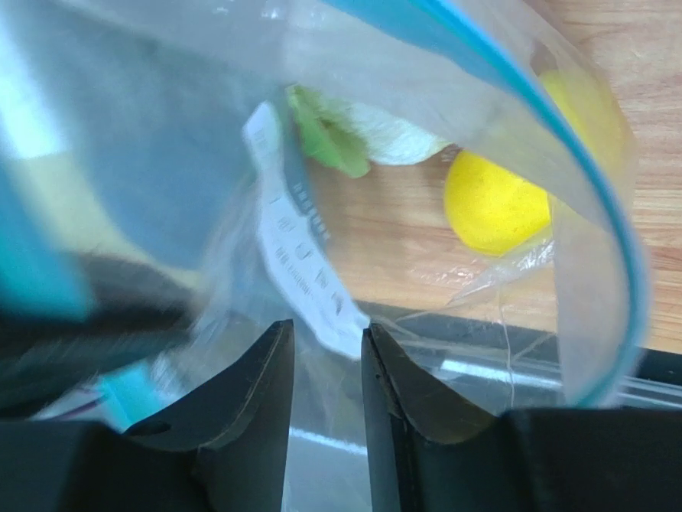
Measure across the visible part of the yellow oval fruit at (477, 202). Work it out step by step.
Actual size ≈ 5.3 cm
Edges: (445, 186), (536, 232)
Size in the image = sqrt((536 - 445)^2 + (232 - 186)^2) = 102 px
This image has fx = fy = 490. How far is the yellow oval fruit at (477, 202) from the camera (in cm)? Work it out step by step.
Distance = focal length * actual size / size in the image = 490 * 5.3 / 102 = 25.5 cm
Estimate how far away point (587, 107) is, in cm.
25.4
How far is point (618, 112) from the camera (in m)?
0.259
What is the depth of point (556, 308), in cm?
32.4
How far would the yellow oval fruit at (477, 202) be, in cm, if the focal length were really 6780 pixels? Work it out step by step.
Distance = focal length * actual size / size in the image = 6780 * 5.3 / 102 = 352.3 cm
